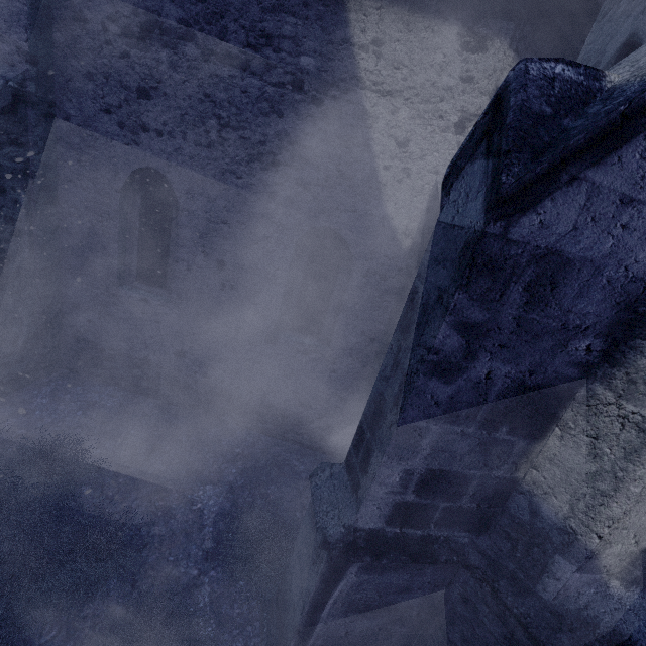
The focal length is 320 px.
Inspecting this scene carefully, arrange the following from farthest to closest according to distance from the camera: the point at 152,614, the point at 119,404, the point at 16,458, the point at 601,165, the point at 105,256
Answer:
the point at 119,404, the point at 105,256, the point at 16,458, the point at 152,614, the point at 601,165

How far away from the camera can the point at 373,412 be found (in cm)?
240

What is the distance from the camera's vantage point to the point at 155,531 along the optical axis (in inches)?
168

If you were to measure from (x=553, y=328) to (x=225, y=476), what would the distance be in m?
5.16

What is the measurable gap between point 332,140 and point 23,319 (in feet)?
19.1

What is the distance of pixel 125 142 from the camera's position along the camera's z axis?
16.0ft

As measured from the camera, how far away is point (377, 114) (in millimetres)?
4309

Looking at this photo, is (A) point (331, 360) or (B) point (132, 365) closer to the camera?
(A) point (331, 360)

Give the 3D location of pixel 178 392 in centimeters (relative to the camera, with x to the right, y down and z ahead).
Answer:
(-283, 135, 632)

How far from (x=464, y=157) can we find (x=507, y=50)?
3.50 metres

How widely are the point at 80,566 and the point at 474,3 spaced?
304 inches

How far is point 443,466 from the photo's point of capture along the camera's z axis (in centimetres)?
225

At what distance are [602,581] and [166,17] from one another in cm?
727

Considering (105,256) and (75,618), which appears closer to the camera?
(75,618)

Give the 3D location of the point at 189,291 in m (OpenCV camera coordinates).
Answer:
(-2.30, -0.55, 5.55)

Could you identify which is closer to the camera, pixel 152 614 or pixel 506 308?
pixel 506 308

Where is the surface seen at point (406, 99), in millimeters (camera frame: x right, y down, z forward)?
(1086, -2915, 4211)

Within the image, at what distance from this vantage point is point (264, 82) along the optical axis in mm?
4355

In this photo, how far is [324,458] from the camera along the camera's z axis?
20.5 feet

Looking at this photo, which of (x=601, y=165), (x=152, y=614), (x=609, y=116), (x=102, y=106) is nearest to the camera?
(x=609, y=116)

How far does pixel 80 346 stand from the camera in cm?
627

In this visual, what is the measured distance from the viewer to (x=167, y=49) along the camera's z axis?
438 cm

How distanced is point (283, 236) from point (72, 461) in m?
4.46
